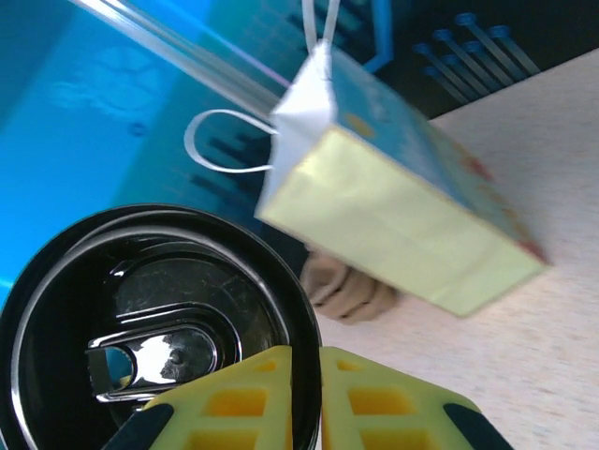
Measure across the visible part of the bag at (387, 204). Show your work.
True size: about 32.9 cm
Opposite edges: (273, 111), (498, 295)
Size in pixels = sqrt((498 - 273)^2 + (295 - 111)^2) = 291 px
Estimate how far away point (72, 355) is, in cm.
10.8
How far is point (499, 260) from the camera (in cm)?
35.1
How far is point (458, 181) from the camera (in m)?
0.355
